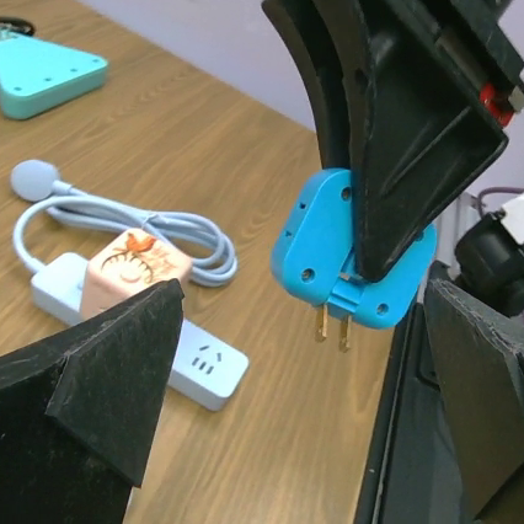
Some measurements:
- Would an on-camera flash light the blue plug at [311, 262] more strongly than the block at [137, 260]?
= yes
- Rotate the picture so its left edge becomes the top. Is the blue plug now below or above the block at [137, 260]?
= below
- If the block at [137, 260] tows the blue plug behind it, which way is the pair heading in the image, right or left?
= left
